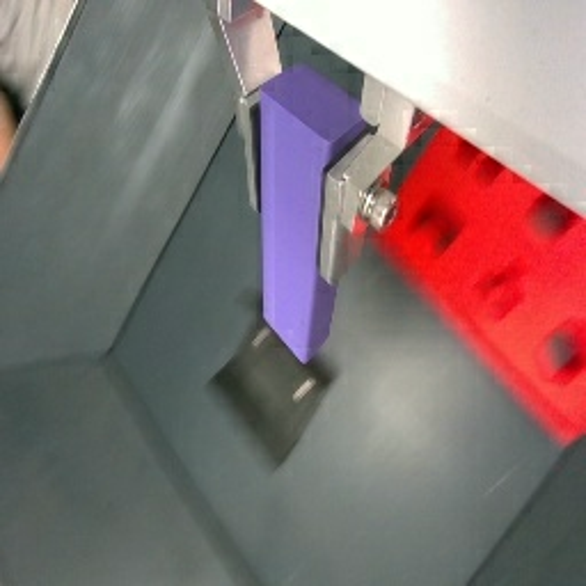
[INFO] the spot at pixel 94,175 depth: 48.6cm
[INFO] depth of the spot at pixel 392,284: 42.1cm
[INFO] the spot at pixel 422,291 distance from viewpoint: 40.8cm
[INFO] the spot at pixel 410,493 z distance from camera: 39.6cm
[INFO] camera-to-spot at pixel 214,525 distance: 47.6cm
[INFO] distance camera to the spot at pixel 58,78: 44.5cm
